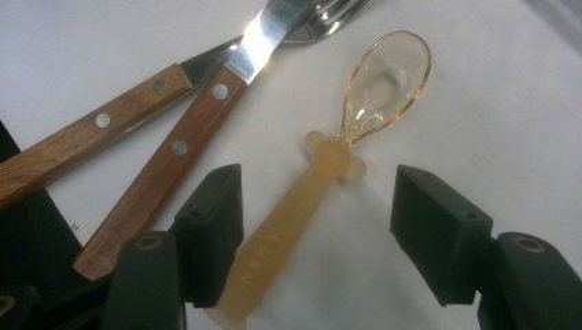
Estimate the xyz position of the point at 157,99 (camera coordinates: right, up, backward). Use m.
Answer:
(-0.054, 0.026, -0.119)

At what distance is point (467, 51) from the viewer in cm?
13.1

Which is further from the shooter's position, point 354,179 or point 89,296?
point 354,179

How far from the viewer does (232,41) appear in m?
0.126

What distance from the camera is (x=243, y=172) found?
127 millimetres

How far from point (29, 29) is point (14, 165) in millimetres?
67

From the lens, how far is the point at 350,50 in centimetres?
13.2

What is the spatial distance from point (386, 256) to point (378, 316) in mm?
24

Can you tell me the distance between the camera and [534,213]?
0.399 feet

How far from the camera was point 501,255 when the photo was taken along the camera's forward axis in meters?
0.061

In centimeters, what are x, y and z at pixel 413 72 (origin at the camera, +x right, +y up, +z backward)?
(5.4, 4.1, -13.0)

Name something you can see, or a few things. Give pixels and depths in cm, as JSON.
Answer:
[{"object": "wooden-handled knife", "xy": [191, 124], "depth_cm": 11.7}]

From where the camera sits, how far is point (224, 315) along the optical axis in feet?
0.343

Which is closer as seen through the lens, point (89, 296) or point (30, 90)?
point (89, 296)

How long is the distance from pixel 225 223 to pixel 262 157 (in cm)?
5.4

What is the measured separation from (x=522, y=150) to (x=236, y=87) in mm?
122

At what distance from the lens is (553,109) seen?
126 mm
